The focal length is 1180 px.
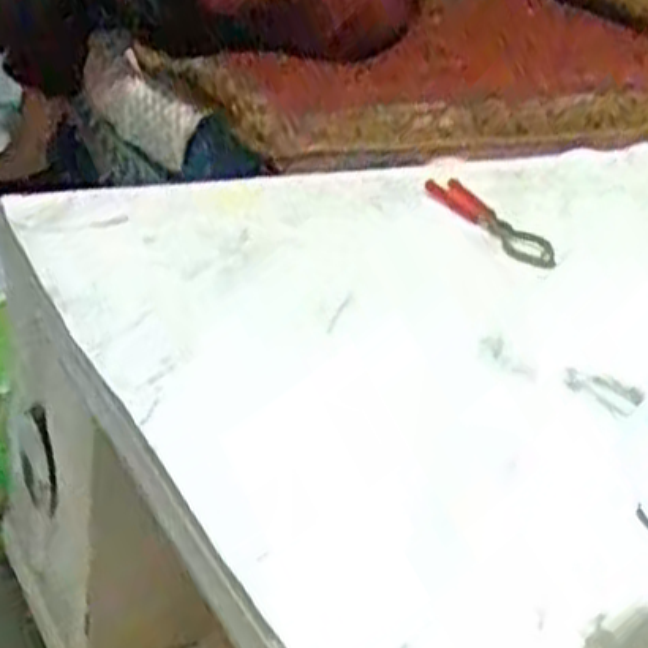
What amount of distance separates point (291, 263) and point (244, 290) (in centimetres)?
6.9

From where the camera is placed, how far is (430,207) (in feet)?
3.564

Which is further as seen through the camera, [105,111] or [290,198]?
[105,111]

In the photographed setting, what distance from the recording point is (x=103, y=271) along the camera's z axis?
866 millimetres

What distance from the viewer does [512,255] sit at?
3.326ft

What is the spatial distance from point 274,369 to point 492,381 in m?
0.154

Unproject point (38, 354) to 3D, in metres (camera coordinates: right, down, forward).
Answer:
(-0.259, 0.028, 1.075)

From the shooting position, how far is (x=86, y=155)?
1.917m

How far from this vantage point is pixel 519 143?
60.11 inches

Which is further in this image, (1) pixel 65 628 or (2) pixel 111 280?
(1) pixel 65 628

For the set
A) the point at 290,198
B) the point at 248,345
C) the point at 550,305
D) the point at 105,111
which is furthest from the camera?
the point at 105,111

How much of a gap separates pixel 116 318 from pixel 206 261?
0.390 ft

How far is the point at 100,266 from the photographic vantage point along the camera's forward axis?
0.874 metres

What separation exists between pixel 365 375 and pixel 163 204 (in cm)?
28.1

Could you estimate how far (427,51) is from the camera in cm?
179.7

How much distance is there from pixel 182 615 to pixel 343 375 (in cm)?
26.7

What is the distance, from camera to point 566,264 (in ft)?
3.338

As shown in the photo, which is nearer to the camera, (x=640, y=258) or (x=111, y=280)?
(x=111, y=280)

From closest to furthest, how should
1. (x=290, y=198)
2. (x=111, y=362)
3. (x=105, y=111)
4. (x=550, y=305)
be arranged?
1. (x=111, y=362)
2. (x=550, y=305)
3. (x=290, y=198)
4. (x=105, y=111)

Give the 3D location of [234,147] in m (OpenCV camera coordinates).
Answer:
(-0.110, -0.216, 1.465)

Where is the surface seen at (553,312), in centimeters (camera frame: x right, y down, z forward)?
(18.2, -0.9, 93.5)

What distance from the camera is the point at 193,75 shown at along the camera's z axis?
1.520m

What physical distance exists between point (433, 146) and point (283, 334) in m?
0.659
